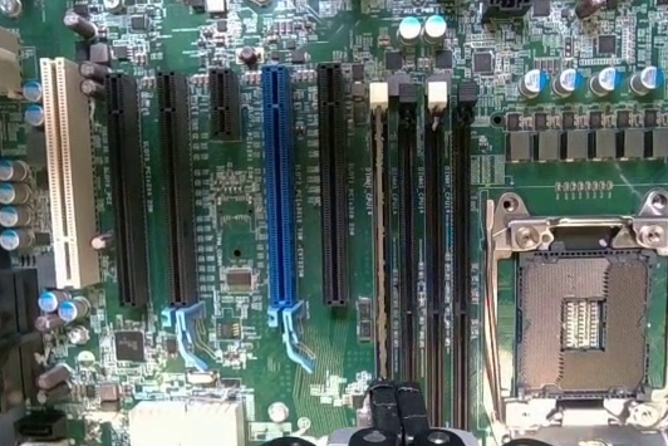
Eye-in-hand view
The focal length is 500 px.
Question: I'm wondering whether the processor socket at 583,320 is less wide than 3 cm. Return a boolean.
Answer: False

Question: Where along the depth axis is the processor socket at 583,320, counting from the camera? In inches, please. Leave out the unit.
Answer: 7.5

